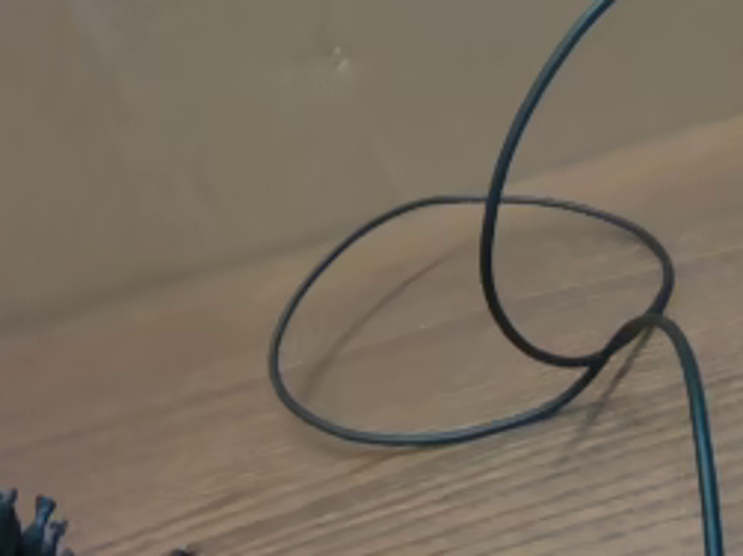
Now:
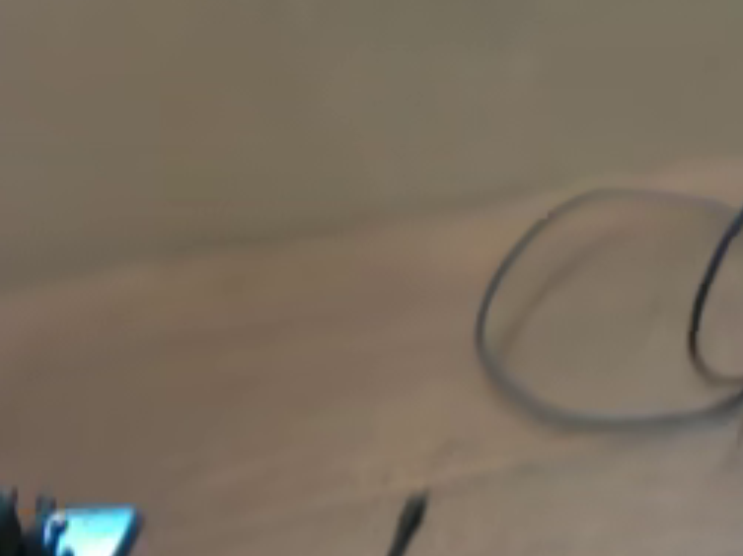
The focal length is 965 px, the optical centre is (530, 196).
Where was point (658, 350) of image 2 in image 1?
[492, 357]
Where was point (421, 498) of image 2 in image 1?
out of view
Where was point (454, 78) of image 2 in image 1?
[267, 93]
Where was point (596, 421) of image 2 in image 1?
[410, 440]
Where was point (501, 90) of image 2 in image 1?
[322, 103]
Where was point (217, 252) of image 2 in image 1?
[13, 330]
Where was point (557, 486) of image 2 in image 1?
[356, 520]
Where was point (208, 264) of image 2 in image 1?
[0, 343]
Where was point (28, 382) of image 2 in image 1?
out of view
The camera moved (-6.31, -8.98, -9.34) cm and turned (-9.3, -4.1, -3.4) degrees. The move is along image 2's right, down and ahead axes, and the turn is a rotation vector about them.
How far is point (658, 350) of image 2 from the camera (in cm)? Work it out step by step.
Match in image 1: (492, 357)
Lens distortion: small
Corrected for the turn = (492, 357) rotated by (9.3, 4.1, 3.4) degrees = (557, 198)
Parallax in y = 198 − 350 = -152 px
Pixels from centre = 198 − 196 = 2 px
Depth = (focal length × move down − pixels from centre × move ahead) ÷ parallax = (965 × (-8.98) − 2 × (-9.34)) ÷ (-152) = (-8665.7 − (-18.68)) ÷ (-152) = -8647.02 ÷ (-152) = 56.9 cm
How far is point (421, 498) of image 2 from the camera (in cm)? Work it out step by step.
Match in image 1: out of view, so can't triangulate
Depth ≈ 53.3 cm
